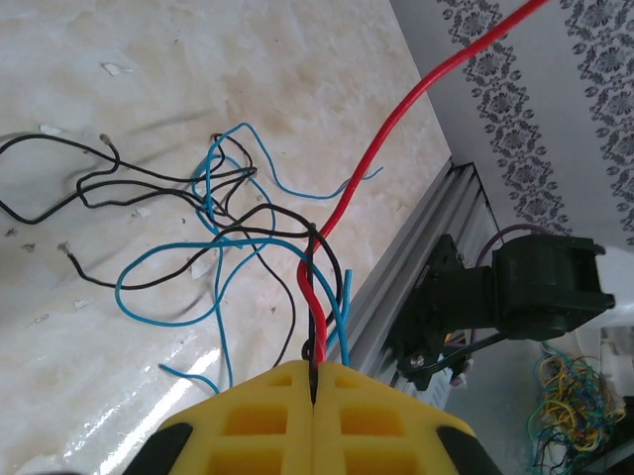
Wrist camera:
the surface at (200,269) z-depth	22.1 cm.
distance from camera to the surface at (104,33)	20.6 cm.
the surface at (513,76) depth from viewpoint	55.2 cm.
